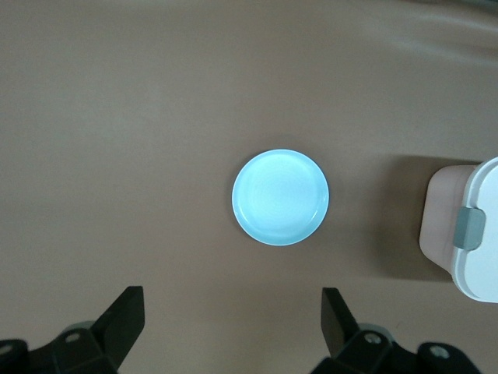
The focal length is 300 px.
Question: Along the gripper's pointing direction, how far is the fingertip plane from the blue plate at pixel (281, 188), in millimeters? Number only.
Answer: 429

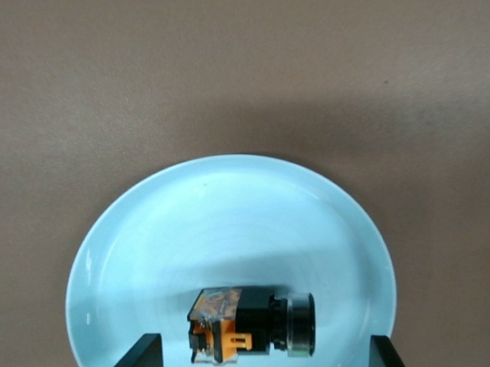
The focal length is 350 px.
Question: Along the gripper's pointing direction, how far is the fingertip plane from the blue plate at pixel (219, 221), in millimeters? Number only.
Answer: 43

